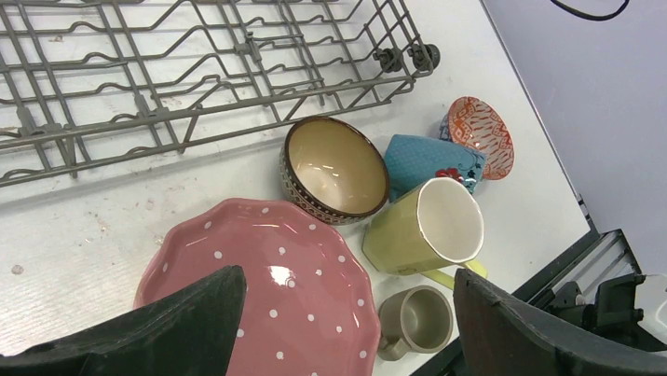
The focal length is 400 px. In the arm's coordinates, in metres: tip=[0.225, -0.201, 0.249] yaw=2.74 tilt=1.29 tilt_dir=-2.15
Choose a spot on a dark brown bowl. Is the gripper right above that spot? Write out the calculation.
Dark brown bowl: pixel (333, 167)
Spot straight below the gripper: (206, 330)
Error right in the image ≈ 0.101 m
Error up in the image ≈ 0.174 m
Image right, in the arm's axes = (cos(yaw), sin(yaw)) = (cos(2.74), sin(2.74)) = (-0.920, 0.391)
Image up, in the arm's axes = (-sin(yaw), cos(yaw)) = (-0.391, -0.920)
Move = error right × image right + error up × image up = 0.101 × (-0.920, 0.391) + 0.174 × (-0.391, -0.920) = (-0.161, -0.121) m
New position = tip + move = (0.225, -0.201) + (-0.161, -0.121) = (0.064, -0.322) m
Distance to move = √((-0.161)² + (-0.121)²) = 0.201 m
Lined up (within 0.02 m)? 0.201 ≥ 0.02, so no
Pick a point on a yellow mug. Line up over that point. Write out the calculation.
Yellow mug: pixel (406, 251)
Spot straight below the gripper: (206, 330)
Error right in the image ≈ 0.152 m
Error up in the image ≈ 0.075 m
Image right, in the arm's axes = (cos(yaw), sin(yaw)) = (cos(2.74), sin(2.74)) = (-0.920, 0.391)
Image up, in the arm's axes = (-sin(yaw), cos(yaw)) = (-0.391, -0.920)
Move = error right × image right + error up × image up = 0.152 × (-0.920, 0.391) + 0.075 × (-0.391, -0.920) = (-0.169, -0.010) m
New position = tip + move = (0.225, -0.201) + (-0.169, -0.010) = (0.056, -0.211) m
Distance to move = √((-0.169)² + (-0.010)²) = 0.169 m
Lined up before the move (within 0.02 m)? 0.169 ≥ 0.02, so no
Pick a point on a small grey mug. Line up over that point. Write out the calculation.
Small grey mug: pixel (415, 313)
Spot straight below the gripper: (206, 330)
Error right in the image ≈ 0.212 m
Error up in the image ≈ 0.031 m
Image right, in the arm's axes = (cos(yaw), sin(yaw)) = (cos(2.74), sin(2.74)) = (-0.920, 0.391)
Image up, in the arm's axes = (-sin(yaw), cos(yaw)) = (-0.391, -0.920)
Move = error right × image right + error up × image up = 0.212 × (-0.920, 0.391) + 0.031 × (-0.391, -0.920) = (-0.207, 0.054) m
New position = tip + move = (0.225, -0.201) + (-0.207, 0.054) = (0.018, -0.147) m
Distance to move = √((-0.207)² + 0.054²) = 0.214 m
Lined up before the move (within 0.02 m)? 0.214 ≥ 0.02, so no
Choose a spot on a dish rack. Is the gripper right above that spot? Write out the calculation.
Dish rack: pixel (113, 81)
Spot straight below the gripper: (206, 330)
Error right in the image ≈ -0.111 m
Error up in the image ≈ 0.205 m
Image right, in the arm's axes = (cos(yaw), sin(yaw)) = (cos(2.74), sin(2.74)) = (-0.920, 0.391)
Image up, in the arm's axes = (-sin(yaw), cos(yaw)) = (-0.391, -0.920)
Move = error right × image right + error up × image up = -0.111 × (-0.920, 0.391) + 0.205 × (-0.391, -0.920) = (0.022, -0.232) m
New position = tip + move = (0.225, -0.201) + (0.022, -0.232) = (0.247, -0.433) m
Distance to move = √(0.022² + (-0.232)²) = 0.233 m
Lined up (within 0.02 m)? 0.233 ≥ 0.02, so no
